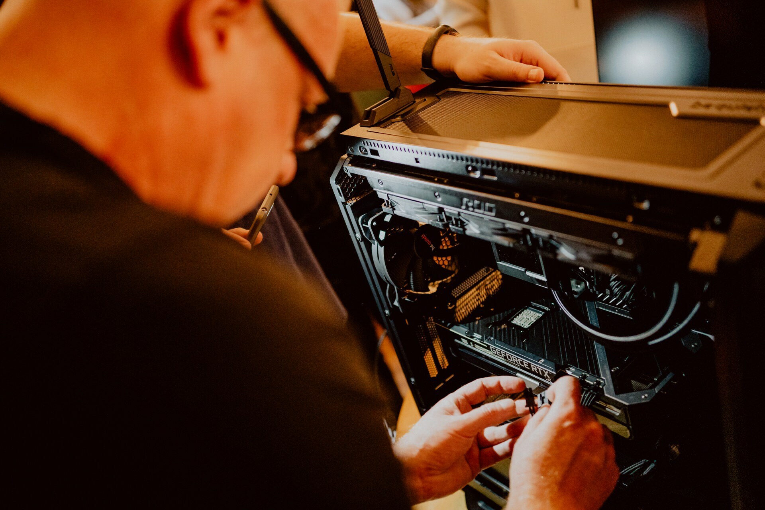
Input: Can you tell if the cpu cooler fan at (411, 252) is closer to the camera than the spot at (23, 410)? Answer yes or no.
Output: no
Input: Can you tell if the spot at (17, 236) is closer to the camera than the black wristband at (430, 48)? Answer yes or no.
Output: yes
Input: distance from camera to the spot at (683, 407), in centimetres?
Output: approximately 53.9 cm
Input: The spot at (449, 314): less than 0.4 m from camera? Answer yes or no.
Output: no
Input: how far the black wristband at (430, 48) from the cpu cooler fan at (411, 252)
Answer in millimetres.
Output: approximately 235 mm
